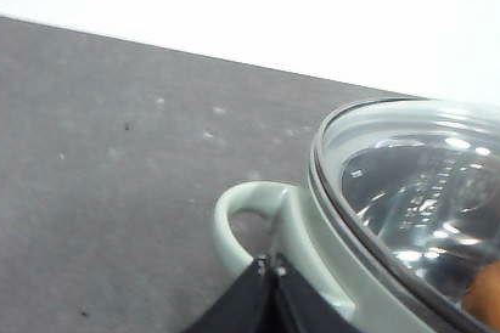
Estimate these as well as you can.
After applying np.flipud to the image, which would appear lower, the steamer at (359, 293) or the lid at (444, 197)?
the lid
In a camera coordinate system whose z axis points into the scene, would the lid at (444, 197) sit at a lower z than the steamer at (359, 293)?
no
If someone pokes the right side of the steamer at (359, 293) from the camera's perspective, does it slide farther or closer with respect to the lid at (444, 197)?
farther
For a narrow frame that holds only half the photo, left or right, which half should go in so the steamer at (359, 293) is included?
right
